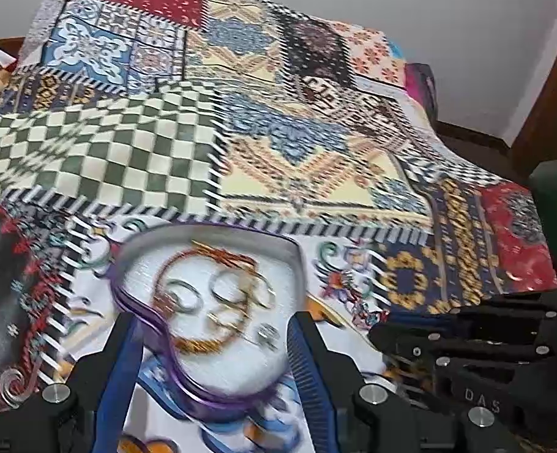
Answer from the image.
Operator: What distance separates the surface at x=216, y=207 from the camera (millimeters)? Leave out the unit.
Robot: 245
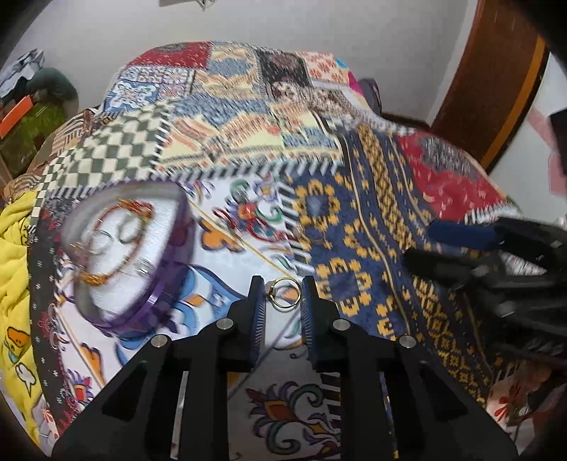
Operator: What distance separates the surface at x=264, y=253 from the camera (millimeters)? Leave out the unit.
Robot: 144
